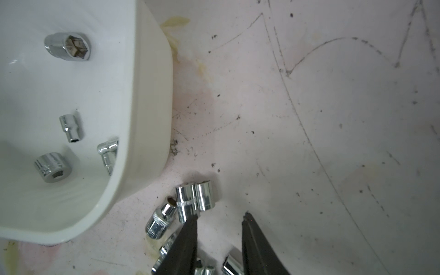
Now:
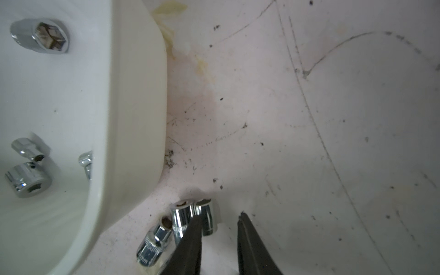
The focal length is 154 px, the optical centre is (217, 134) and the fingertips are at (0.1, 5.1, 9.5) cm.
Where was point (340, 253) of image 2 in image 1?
[322, 225]
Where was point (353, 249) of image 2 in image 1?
[333, 220]
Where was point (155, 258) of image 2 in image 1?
[161, 232]
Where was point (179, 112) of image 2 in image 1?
[182, 107]
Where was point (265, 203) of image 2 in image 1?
[256, 183]
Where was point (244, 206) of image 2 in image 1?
[239, 186]
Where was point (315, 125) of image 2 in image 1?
[297, 115]
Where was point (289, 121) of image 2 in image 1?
[275, 112]
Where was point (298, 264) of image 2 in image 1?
[286, 236]
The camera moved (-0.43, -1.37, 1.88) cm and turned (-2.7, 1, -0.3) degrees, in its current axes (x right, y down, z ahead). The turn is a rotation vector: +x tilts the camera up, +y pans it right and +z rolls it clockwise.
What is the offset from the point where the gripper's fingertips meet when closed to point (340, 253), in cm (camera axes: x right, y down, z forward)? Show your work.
Same point in image 1: (322, 225)
Lens distortion: small
Corrected for the turn = (322, 225) rotated by (2.7, -1, 0.3) degrees = (315, 215)
Parallax in y = 215 - 253 = -38 px
Pixels from centre = 215 - 134 = 81 px
Depth = (focal length · move down - pixels from centre · move ahead) / parallax = (154 · (-1.37) - 81 · 1.88) / (-38) = (-210.98 - 152.28) / (-38) = -363.26 / (-38) = 9.6 cm
Right of the camera ≈ 7.6 cm
Down from the camera ≈ 6.9 cm
Offset = (right, down, depth) - fingertips = (7.6, 6.9, 9.6) - (0.1, 5.1, 9.5) = (7.5, 1.8, 0.1) cm
If I closed now, would that point be between the fingertips? no
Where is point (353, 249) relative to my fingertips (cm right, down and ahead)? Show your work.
Same point in image 1: (333, 220)
Lens distortion: small
Corrected for the turn = (333, 220) rotated by (2.7, -1, 0.3) degrees = (326, 210)
Parallax in y = 210 - 249 = -39 px
Pixels from centre = 210 - 134 = 76 px
Depth = (focal length · move down - pixels from centre · move ahead) / parallax = (154 · (-1.37) - 76 · 1.88) / (-39) = (-210.98 - 142.88) / (-39) = -353.86 / (-39) = 9.1 cm
Right of the camera ≈ 8.0 cm
Down from the camera ≈ 6.3 cm
Offset = (right, down, depth) - fingertips = (8.0, 6.3, 9.1) - (0.1, 5.1, 9.5) = (7.9, 1.2, -0.4) cm
If I closed now, would that point be between the fingertips? no
